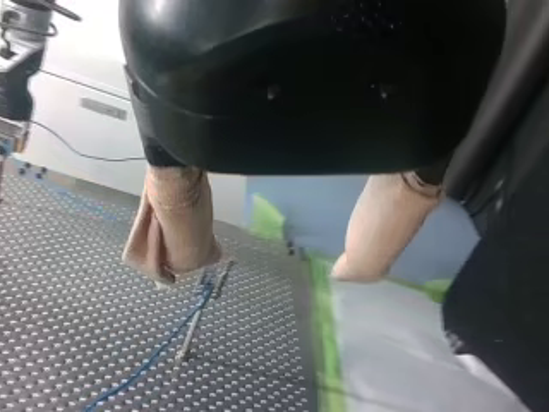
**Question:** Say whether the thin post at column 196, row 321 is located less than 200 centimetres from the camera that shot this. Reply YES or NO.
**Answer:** YES

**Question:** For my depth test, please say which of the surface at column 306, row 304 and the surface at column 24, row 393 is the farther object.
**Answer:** surface at column 306, row 304

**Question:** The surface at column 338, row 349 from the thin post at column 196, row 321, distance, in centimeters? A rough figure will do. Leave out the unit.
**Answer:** 28

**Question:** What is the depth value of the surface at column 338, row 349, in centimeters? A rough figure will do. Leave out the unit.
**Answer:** 85

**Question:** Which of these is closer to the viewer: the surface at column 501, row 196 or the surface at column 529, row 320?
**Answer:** surface at column 529, row 320

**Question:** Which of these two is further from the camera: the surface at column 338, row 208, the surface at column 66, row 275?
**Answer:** surface at column 338, row 208

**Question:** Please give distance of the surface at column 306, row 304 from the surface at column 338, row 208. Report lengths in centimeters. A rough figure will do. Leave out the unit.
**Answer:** 42

